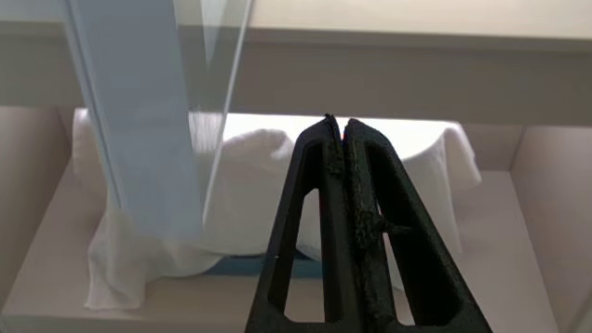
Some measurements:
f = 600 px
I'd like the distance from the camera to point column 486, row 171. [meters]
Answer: Around 1.103 meters
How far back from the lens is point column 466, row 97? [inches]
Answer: Around 22.1 inches
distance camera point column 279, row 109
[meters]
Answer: Around 0.577 meters
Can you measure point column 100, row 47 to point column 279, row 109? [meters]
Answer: Around 0.342 meters
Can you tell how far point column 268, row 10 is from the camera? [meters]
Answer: Around 0.536 meters
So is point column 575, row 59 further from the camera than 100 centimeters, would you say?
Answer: No
